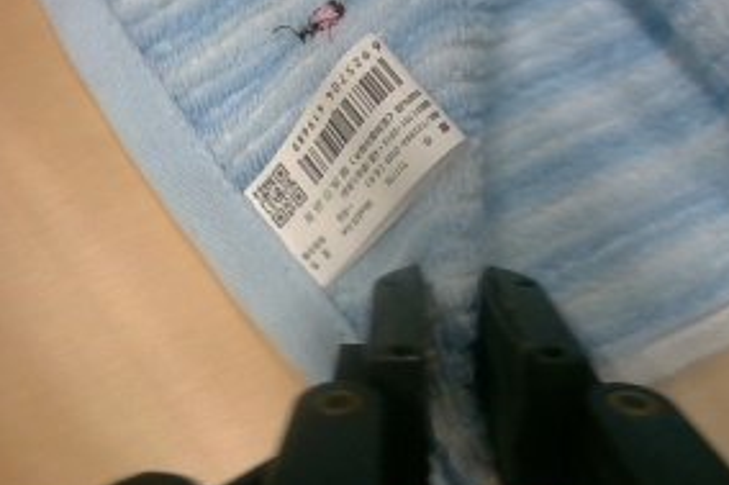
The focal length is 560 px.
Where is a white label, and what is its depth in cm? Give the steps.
Position in the image: (352, 157)
Endpoints: (276, 231), (419, 88)
Size in pixels = sqrt((419 - 276)^2 + (231 - 88)^2) = 202 px
Real size: about 4.5 cm
Distance = focal length * real size / size in pixels = 560 * 4.5 / 202 = 12.5 cm
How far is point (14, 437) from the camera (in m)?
0.14
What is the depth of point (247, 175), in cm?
13.0
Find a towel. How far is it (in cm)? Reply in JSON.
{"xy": [653, 127], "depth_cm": 12.3}
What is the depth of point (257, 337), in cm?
13.3
